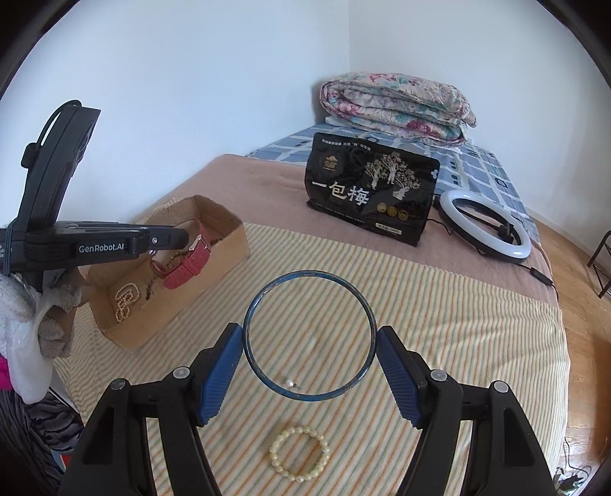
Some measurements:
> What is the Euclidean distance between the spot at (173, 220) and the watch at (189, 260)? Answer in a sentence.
The segment joining the spot at (173, 220) and the watch at (189, 260) has a length of 29.0 centimeters.
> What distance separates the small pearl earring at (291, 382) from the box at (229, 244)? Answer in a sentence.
As the crow flies, the small pearl earring at (291, 382) to the box at (229, 244) is 19.7 centimeters.
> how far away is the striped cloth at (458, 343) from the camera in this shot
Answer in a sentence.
The striped cloth at (458, 343) has a depth from the camera of 24.4 centimeters.
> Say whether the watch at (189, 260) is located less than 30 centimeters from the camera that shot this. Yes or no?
yes
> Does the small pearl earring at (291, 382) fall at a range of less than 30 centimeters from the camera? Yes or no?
yes
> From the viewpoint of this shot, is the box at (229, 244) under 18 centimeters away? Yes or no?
no
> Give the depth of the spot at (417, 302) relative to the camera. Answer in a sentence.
Looking through the camera, the spot at (417, 302) is about 29.3 centimeters away.
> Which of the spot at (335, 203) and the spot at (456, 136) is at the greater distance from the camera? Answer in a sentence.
Measured from the camera, the farther of the spot at (335, 203) and the spot at (456, 136) is the spot at (456, 136).
